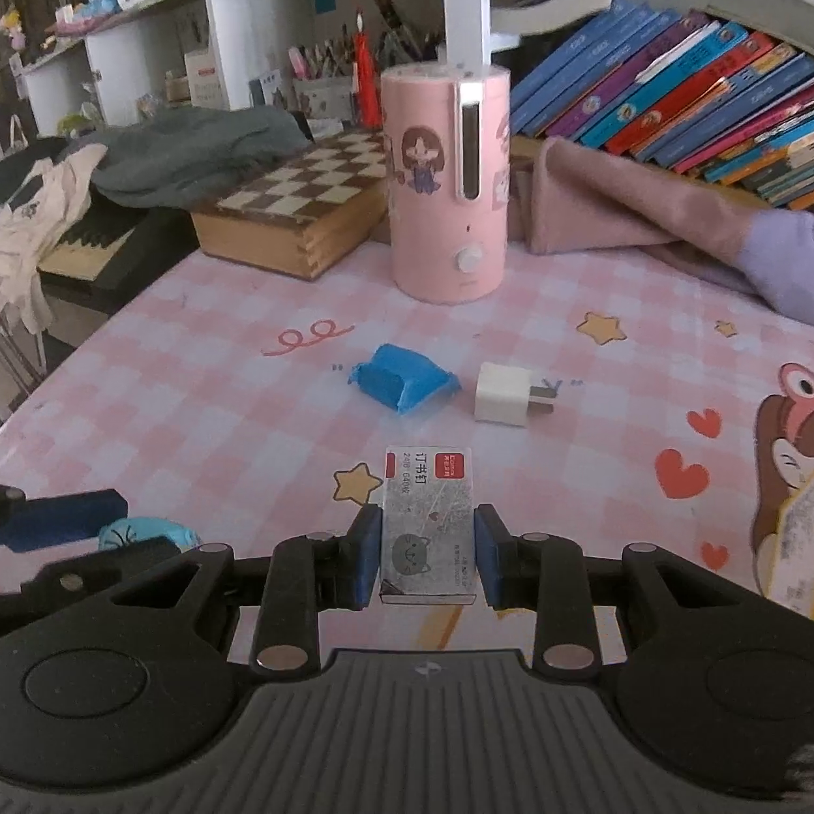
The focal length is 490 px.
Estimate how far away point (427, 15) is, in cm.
57.5
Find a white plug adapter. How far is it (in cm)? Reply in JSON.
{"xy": [506, 396], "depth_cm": 25.9}
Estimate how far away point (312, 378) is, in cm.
30.7
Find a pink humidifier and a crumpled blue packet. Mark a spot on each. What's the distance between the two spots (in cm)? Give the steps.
Pink humidifier: at (447, 187), depth ≈ 28.4 cm
Crumpled blue packet: at (405, 383), depth ≈ 27.1 cm
Offset across the image ≈ 12.6 cm
Depth offset = 28.4 - 27.1 = 1.3 cm
Distance = √(offset across the image² + depth offset²) = √(12.6² + 1.3²) = 12.7 cm
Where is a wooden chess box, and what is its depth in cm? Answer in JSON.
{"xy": [297, 207], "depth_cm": 37.5}
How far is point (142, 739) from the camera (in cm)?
3.6
